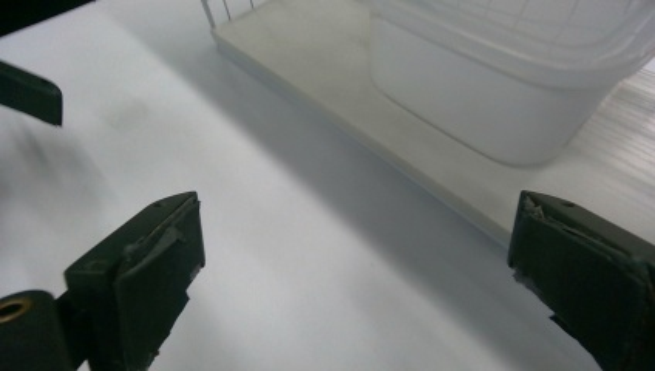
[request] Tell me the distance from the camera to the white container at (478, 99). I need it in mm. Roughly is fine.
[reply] 153 millimeters
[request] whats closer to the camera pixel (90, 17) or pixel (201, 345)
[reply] Pixel (201, 345)
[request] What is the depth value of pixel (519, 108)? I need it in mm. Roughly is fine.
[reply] 141 millimeters
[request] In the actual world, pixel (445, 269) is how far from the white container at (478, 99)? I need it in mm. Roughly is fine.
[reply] 81 millimeters
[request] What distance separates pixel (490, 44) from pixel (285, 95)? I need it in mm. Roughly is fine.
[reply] 145 millimeters
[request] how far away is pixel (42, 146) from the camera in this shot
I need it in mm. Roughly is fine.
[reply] 231 millimeters
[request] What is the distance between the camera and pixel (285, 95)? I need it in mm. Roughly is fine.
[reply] 242 millimeters
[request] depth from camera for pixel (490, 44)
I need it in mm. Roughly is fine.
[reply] 132 millimeters
